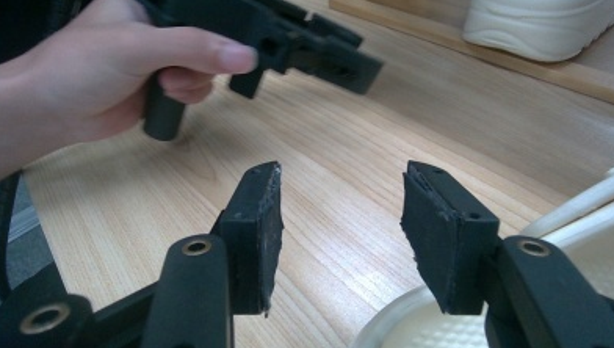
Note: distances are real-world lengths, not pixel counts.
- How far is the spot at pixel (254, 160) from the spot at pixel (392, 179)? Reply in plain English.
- Roughly 9.3 cm.
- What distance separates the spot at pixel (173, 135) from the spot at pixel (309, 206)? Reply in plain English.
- My estimate is 10.7 cm.
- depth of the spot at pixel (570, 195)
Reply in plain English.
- Close to 18.6 cm.
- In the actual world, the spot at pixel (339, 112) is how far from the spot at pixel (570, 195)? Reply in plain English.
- I'd say 15.4 cm.
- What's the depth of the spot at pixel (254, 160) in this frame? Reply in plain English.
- I'd say 23.4 cm.
